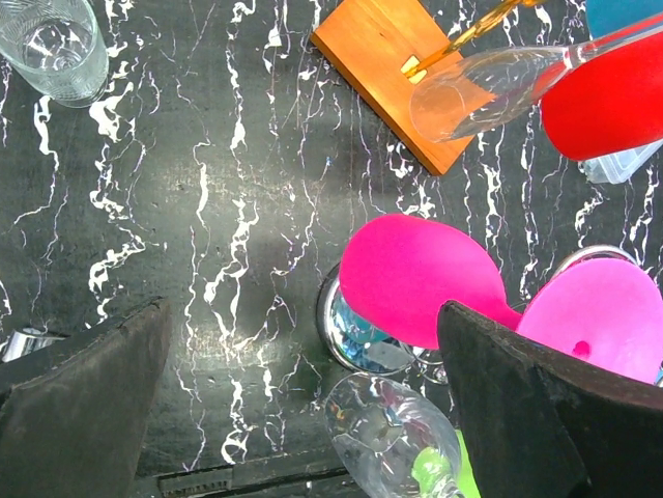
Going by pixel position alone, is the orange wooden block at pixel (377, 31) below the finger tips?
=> Nope
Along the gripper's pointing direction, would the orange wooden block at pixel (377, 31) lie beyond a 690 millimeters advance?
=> Nope
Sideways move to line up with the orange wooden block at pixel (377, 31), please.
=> Right by 8 centimeters
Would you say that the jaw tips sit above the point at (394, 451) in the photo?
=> Yep
